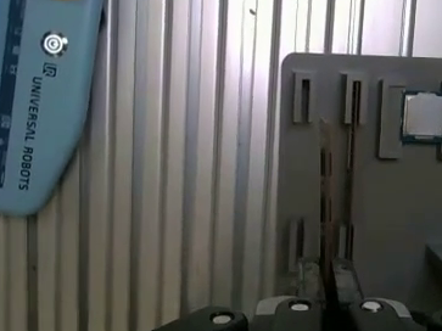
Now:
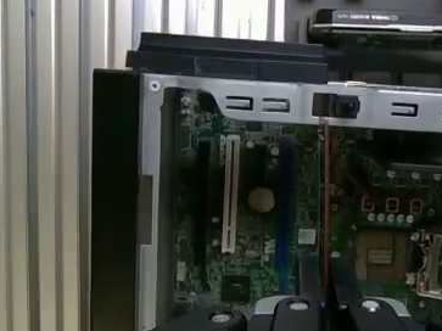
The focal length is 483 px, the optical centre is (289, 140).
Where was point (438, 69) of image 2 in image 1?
hidden
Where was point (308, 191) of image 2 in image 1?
out of view
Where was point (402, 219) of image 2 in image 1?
out of view
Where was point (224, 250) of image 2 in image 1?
out of view
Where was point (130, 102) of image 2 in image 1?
out of view
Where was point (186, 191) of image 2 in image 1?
out of view
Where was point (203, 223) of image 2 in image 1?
out of view
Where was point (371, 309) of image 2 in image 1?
on the gripper
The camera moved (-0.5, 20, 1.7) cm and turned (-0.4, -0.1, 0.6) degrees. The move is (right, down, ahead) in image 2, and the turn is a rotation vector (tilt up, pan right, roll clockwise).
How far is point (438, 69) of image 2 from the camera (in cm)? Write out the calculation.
In image 1: hidden, so can't triangulate
Depth ≈ 36.7 cm
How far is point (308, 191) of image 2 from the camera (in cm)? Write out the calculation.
In image 1: out of view, so can't triangulate
Depth ≈ 36.4 cm
